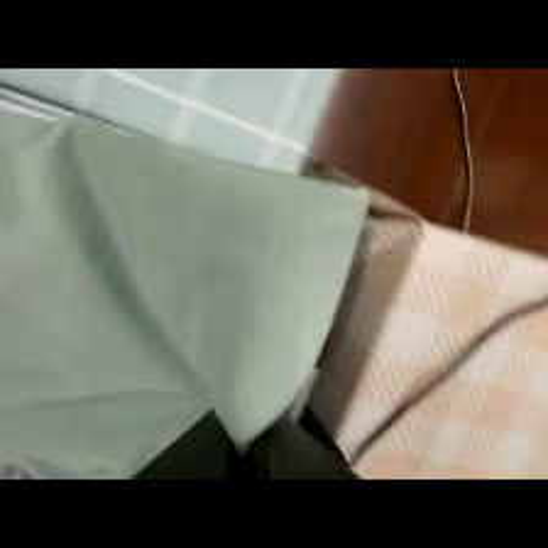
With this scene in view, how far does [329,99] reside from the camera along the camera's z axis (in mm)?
352

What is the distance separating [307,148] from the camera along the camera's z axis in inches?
13.94

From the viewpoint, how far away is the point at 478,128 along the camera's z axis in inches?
15.34

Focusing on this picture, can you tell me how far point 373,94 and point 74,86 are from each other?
0.185m

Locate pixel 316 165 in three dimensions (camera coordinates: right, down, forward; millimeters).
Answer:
(51, -90, 358)

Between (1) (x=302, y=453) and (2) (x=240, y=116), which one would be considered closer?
(1) (x=302, y=453)

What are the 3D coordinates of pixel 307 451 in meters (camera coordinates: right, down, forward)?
(0.018, 0.038, 0.147)

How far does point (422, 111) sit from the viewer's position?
37.4 cm

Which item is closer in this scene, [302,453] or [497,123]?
[302,453]

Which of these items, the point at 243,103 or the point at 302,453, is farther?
the point at 243,103

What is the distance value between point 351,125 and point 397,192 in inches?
2.21

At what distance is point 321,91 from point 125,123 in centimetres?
12.3

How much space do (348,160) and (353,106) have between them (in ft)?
0.109

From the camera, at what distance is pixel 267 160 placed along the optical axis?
13.71 inches

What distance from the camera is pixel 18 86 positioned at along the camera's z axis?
0.981 feet

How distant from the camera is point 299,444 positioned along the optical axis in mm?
152

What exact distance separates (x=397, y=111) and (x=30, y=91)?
8.91 inches

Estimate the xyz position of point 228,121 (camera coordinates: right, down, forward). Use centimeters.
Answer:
(-0.5, -11.1, 33.5)

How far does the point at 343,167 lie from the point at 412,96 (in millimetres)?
66

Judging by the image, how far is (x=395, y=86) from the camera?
0.364 m

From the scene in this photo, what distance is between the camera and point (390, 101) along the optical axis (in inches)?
14.37
